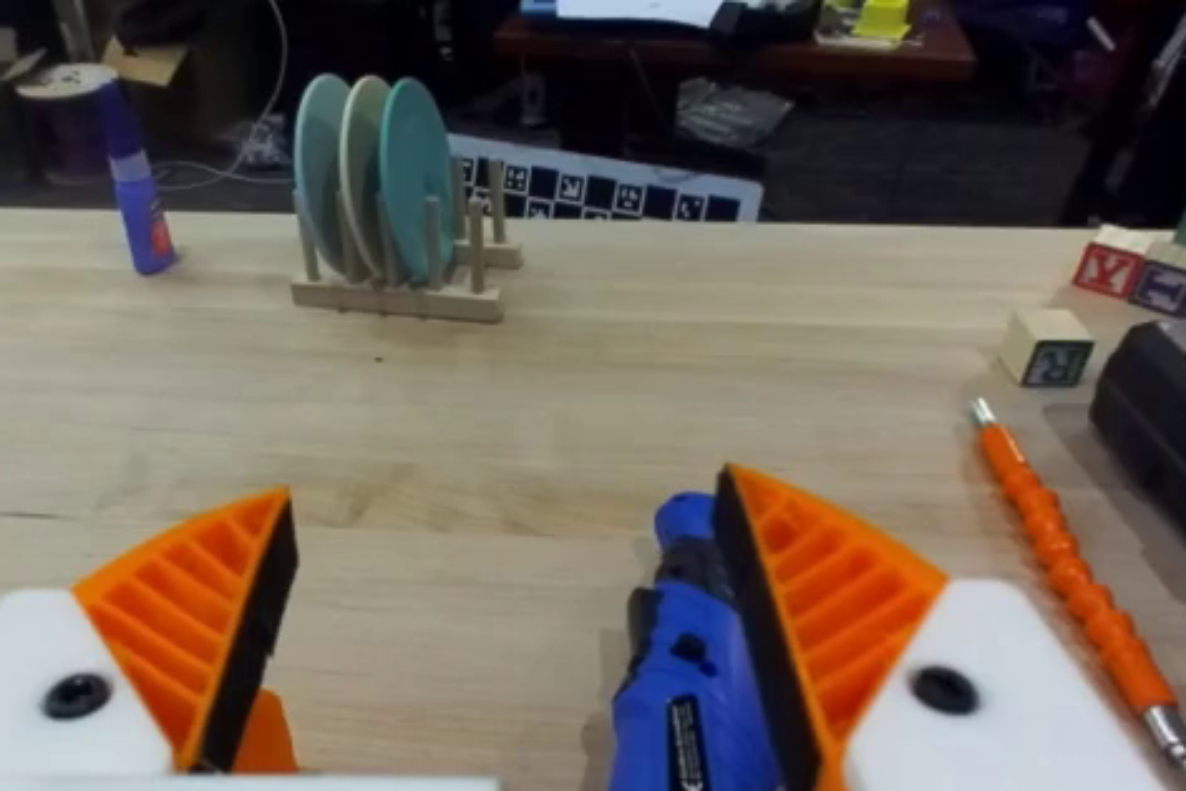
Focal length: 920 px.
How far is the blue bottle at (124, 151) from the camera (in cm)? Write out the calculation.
Actual size ≈ 11.4 cm
Opposite edges: (106, 86), (157, 270)
Size in pixels = sqrt((157 - 106)^2 + (270 - 86)^2) = 191 px
Depth = focal length * actual size / size in pixels = 920 * 11.4 / 191 = 54.9 cm
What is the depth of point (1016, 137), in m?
3.055
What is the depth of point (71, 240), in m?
0.636
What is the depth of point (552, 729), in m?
0.328
